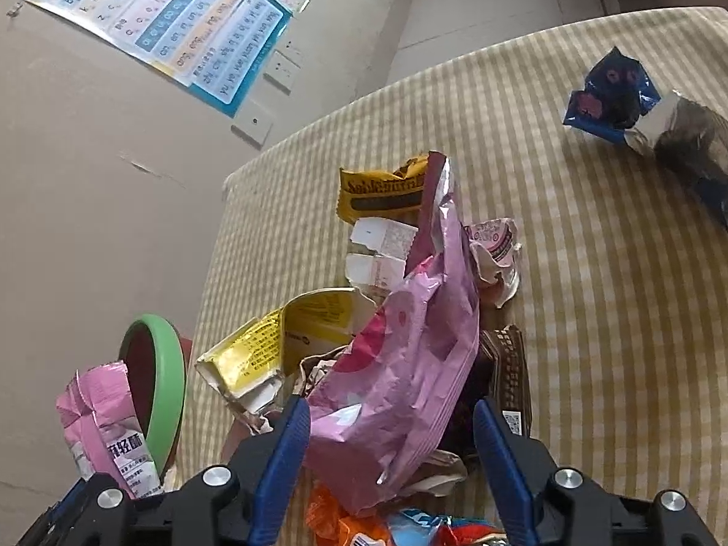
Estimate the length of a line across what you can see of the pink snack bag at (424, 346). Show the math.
Physical span ≈ 4.0 cm
Opposite edges: (370, 319), (469, 370)
Span in pixels = √((469 − 370)² + (370 − 319)²) = 111 px
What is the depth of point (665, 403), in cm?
12.6
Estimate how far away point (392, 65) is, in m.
1.063
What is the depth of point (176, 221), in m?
0.602
